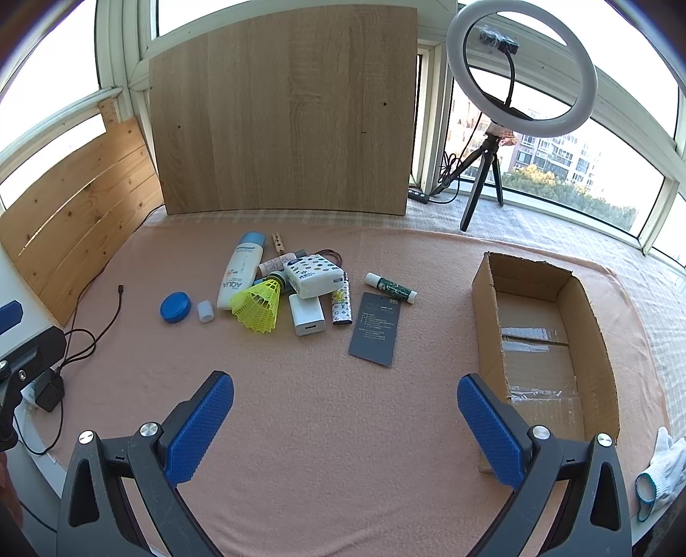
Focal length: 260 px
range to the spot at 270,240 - 0.426 metres
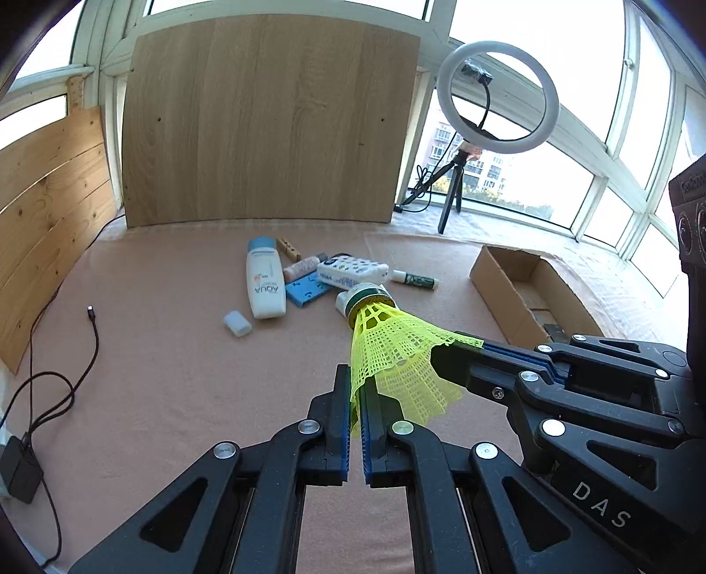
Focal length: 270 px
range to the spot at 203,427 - 0.194 metres
